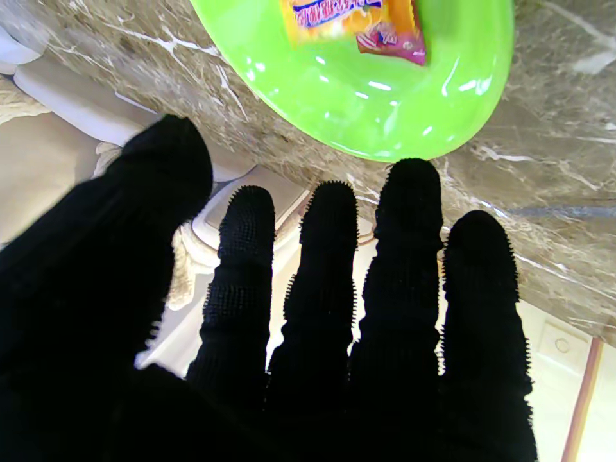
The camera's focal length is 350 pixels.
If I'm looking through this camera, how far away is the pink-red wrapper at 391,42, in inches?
Roughly 6.2 inches.
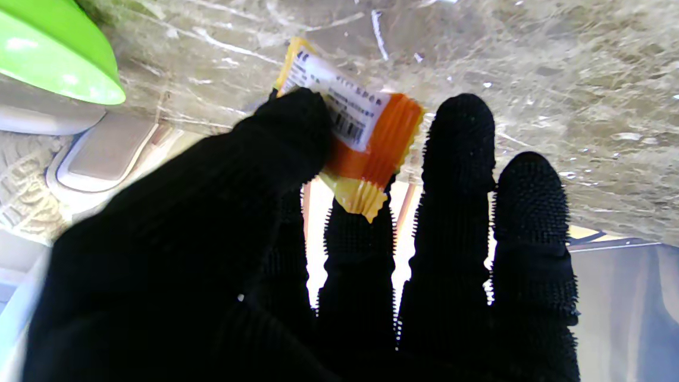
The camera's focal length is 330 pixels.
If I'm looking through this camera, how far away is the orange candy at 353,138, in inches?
Roughly 3.9 inches.
